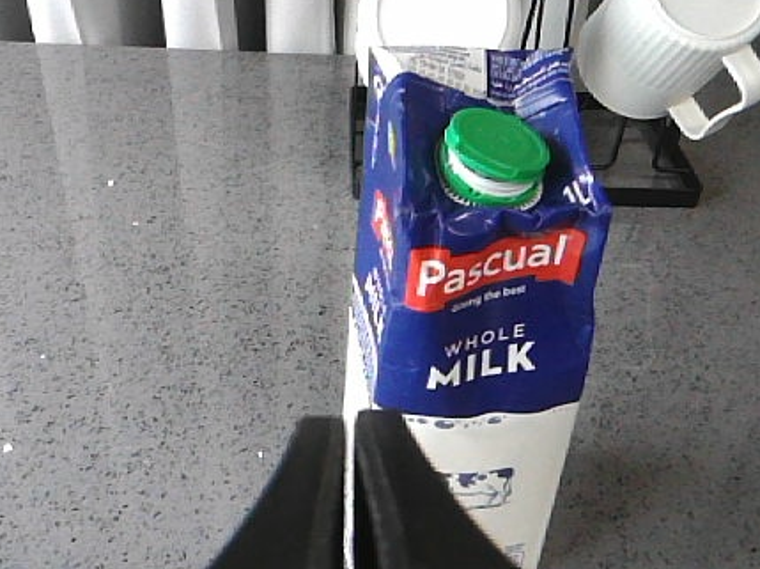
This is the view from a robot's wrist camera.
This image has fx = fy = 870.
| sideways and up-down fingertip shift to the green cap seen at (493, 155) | 36 millimeters to the right; 13 millimeters up |
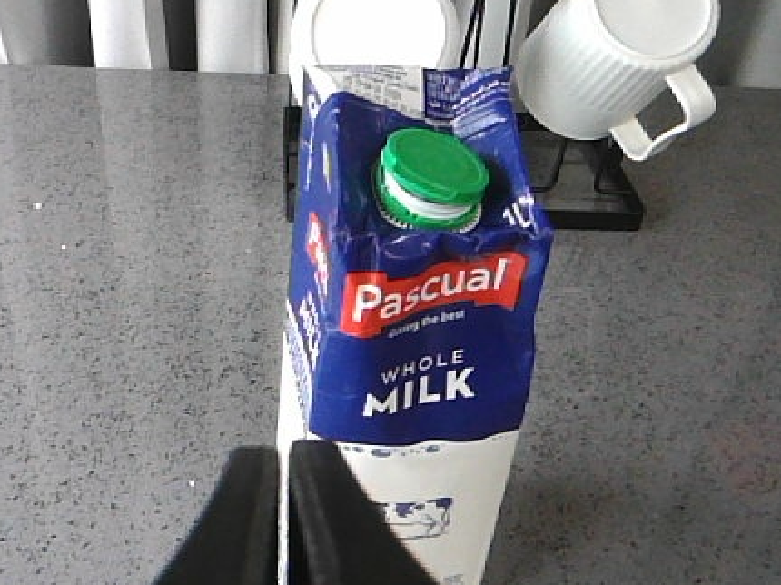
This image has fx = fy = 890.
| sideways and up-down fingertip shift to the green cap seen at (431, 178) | 36 millimeters to the right; 13 millimeters up |
